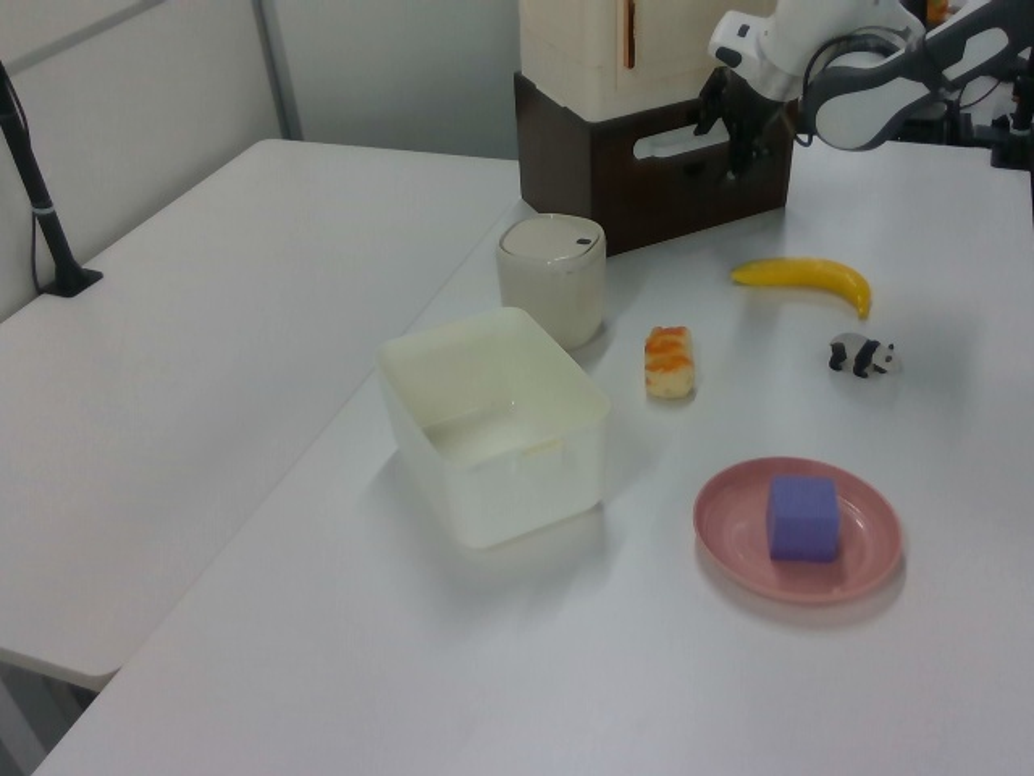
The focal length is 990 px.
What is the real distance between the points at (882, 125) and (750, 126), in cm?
23.3
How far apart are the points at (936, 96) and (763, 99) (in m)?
0.242
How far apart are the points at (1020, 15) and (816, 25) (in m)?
0.220
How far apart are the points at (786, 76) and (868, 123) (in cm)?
14.6
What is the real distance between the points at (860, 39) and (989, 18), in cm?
16.5
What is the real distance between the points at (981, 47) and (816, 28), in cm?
19.0
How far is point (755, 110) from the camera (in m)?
1.223
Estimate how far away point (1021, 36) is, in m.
0.932
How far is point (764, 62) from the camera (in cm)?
115.6
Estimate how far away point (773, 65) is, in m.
1.150
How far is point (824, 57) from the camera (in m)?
1.135
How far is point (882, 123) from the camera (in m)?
1.048
